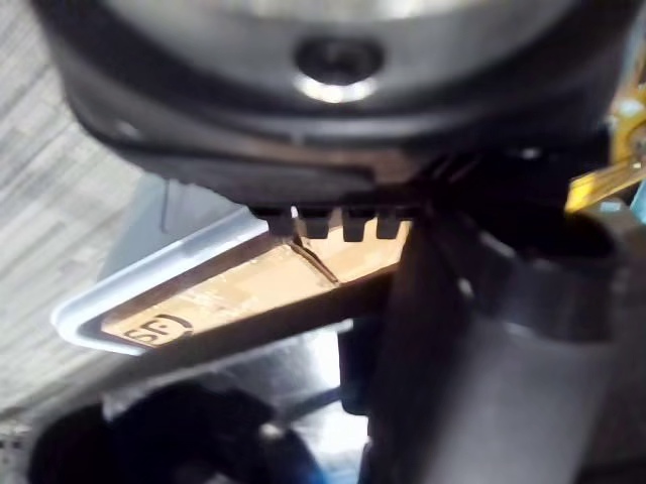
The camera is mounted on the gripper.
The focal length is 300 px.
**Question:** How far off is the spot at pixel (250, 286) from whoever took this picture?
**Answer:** roughly 363 mm

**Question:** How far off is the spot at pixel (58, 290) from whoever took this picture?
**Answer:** roughly 1239 mm

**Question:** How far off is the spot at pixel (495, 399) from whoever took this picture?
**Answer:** roughly 47 mm

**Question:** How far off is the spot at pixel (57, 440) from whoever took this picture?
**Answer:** roughly 80 mm

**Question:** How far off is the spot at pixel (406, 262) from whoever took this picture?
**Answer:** roughly 70 mm

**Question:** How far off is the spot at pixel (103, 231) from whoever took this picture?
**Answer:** roughly 1021 mm

